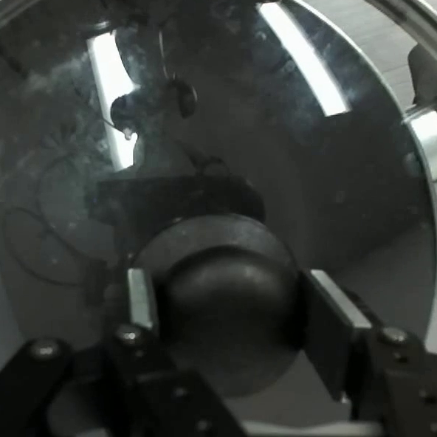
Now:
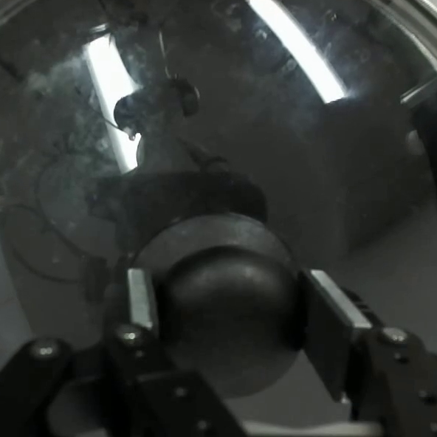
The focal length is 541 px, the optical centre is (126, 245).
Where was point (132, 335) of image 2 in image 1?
on the gripper
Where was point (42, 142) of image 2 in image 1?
moved
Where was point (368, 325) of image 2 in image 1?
on the gripper
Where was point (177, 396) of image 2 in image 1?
on the gripper
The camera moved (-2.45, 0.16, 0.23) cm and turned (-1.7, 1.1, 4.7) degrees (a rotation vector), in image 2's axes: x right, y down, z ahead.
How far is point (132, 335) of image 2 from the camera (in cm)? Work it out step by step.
Match in image 1: it moves with the camera, so can't triangulate
Depth by eye ≈ 12.5 cm
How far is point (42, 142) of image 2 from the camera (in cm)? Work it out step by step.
Match in image 1: it moved, so can't triangulate
Depth by eye ≈ 20.3 cm
